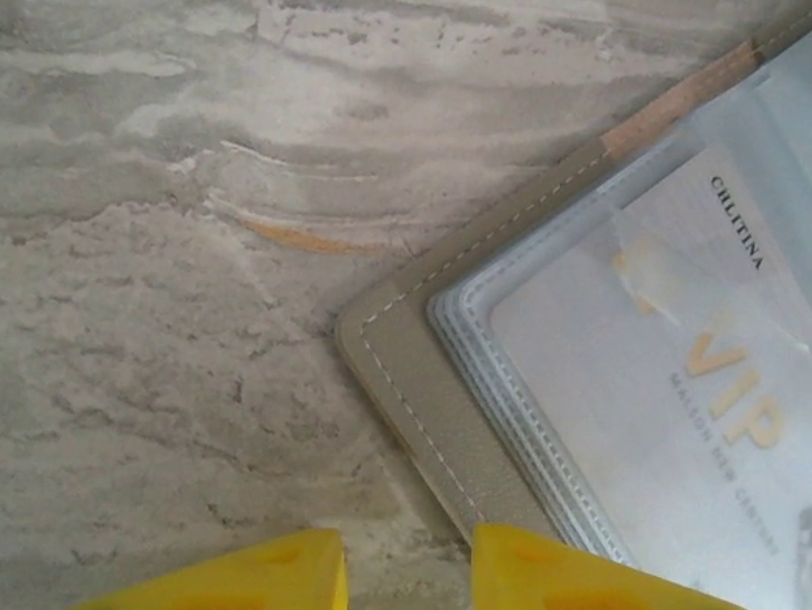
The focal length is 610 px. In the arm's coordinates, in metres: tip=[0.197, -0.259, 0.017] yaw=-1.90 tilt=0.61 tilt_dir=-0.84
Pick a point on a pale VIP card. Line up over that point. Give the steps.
Pale VIP card: pixel (683, 405)
Where the gripper would land: (394, 549)
Gap right in the picture ≈ 0.047 m
Gap up in the picture ≈ 0.022 m
Picture right, in the arm's axes = (cos(yaw), sin(yaw)) = (cos(-1.90), sin(-1.90)) = (-0.323, -0.946)
Picture up, in the arm's axes = (-sin(yaw), cos(yaw)) = (0.946, -0.323)
Move = gap right × picture right + gap up × picture up = 0.047 × (-0.323, -0.946) + 0.022 × (0.946, -0.323) = (0.006, -0.052) m
Target = tip + move = (0.197, -0.259) + (0.006, -0.052) = (0.203, -0.311) m
Distance to move = √(0.006² + (-0.052)²) = 0.052 m
Lined up before moving (within 0.02 m)? 0.052 ≥ 0.02, so no
